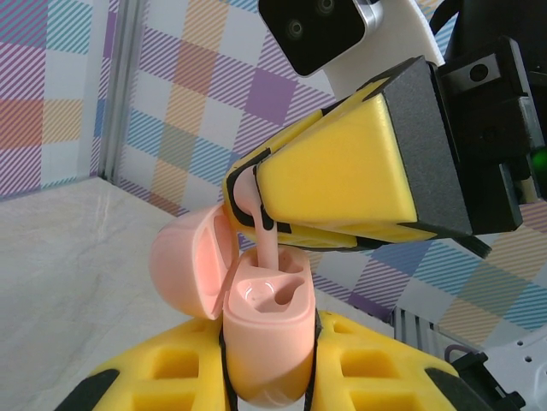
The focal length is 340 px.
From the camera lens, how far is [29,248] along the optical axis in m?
0.500

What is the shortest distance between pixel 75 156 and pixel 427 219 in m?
0.806

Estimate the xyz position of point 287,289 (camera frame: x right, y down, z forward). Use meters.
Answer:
(0.005, 0.020, 0.081)

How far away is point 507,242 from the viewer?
588 millimetres

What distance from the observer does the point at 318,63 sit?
153mm

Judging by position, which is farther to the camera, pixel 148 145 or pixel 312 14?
pixel 148 145

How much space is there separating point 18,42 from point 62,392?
530 millimetres

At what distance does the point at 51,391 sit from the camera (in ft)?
1.102

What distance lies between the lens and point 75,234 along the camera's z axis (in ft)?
1.853

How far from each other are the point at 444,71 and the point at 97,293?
0.491 m

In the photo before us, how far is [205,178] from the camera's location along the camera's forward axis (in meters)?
0.761

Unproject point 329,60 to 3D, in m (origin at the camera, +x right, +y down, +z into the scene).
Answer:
(0.027, -0.066, 0.150)

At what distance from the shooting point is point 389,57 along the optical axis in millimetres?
151

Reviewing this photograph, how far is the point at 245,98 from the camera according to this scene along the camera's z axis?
0.677 m

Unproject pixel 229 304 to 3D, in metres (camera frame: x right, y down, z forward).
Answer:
(-0.008, 0.020, 0.069)

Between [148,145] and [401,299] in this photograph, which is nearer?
[401,299]

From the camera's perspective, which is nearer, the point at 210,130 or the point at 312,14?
the point at 312,14

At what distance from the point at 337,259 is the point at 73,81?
0.639 metres

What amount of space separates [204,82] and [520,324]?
2.531 ft

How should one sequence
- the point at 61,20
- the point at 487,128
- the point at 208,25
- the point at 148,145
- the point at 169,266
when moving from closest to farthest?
the point at 169,266 → the point at 487,128 → the point at 61,20 → the point at 208,25 → the point at 148,145

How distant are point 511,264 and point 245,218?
673 mm

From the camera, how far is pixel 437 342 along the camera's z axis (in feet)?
2.033

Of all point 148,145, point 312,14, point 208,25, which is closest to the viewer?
point 312,14
